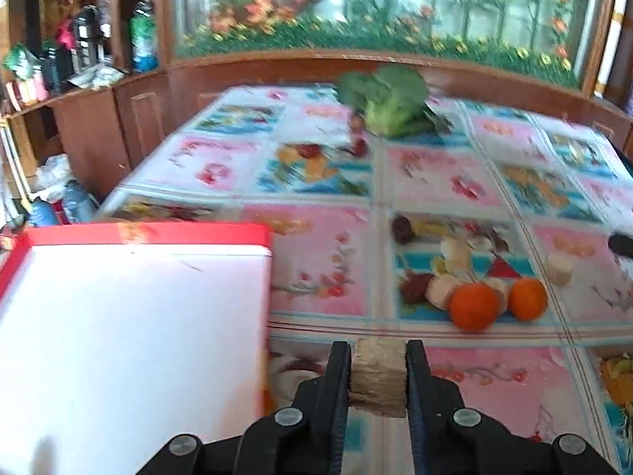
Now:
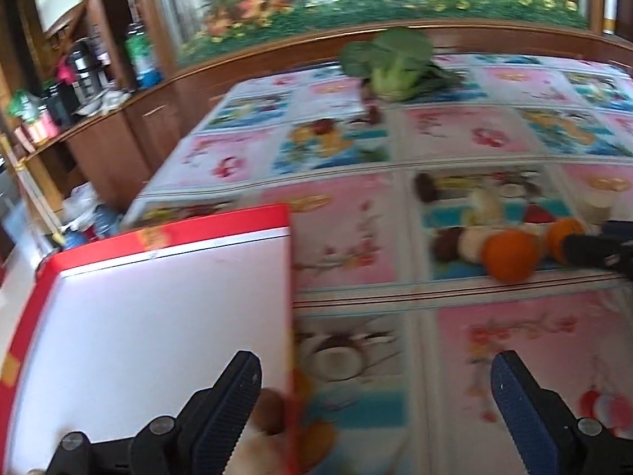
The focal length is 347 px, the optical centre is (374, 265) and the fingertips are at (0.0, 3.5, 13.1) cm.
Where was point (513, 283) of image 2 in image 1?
[473, 331]
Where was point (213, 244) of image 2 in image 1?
[191, 251]
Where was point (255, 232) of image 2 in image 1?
[235, 246]
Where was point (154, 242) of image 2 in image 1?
[134, 238]
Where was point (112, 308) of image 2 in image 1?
[82, 296]
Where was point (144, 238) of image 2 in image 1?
[124, 232]
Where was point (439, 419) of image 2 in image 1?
[393, 447]
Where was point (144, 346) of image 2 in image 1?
[112, 342]
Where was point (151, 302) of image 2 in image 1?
[123, 298]
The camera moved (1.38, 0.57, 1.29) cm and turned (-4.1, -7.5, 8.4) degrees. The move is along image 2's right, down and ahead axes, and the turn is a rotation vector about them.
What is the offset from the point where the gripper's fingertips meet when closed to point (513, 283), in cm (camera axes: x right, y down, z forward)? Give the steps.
Match in image 1: (473, 331)
Lens distortion: too large to triangulate
Estimated depth ≈ 21.0 cm
Right of the camera ≈ 8.9 cm
Down from the camera ≈ 1.1 cm
Offset = (right, down, depth) − fingertips = (8.9, 1.1, 21.0) − (0.0, 3.5, 13.1) = (8.9, -2.4, 7.9) cm
Between the fingers? no
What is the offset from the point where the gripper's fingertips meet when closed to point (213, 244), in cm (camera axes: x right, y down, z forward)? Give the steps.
Match in image 1: (191, 251)
Lens distortion: too large to triangulate
Estimated depth ≈ 25.6 cm
Right of the camera ≈ -12.8 cm
Down from the camera ≈ -1.7 cm
Offset = (right, down, depth) − fingertips = (-12.8, -1.7, 25.6) − (0.0, 3.5, 13.1) = (-12.8, -5.2, 12.5) cm
Between the fingers? no
